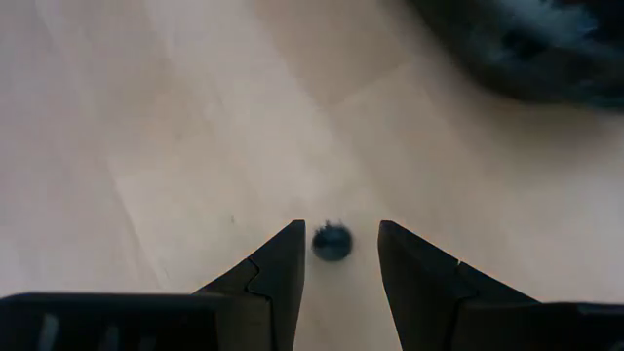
what is distance of the surface at x=425, y=67 to the camera
(A) 6 inches
(B) 4 inches
(C) 16 inches
(D) 10 inches
-> A
Let me know the depth of the surface at x=38, y=78.
(A) 11 inches
(B) 7 inches
(C) 18 inches
-> B
distance camera the surface at x=48, y=166
(A) 9 inches
(B) 6 inches
(C) 19 inches
(D) 13 inches
-> B
Would the surface at x=172, y=52 be more than 4 inches from the camera in this shot?
(A) No
(B) Yes
-> B
the depth at the surface at x=223, y=147?
(A) 6 inches
(B) 3 inches
-> A
i need the depth for the surface at x=537, y=91
(A) 5 inches
(B) 3 inches
-> A
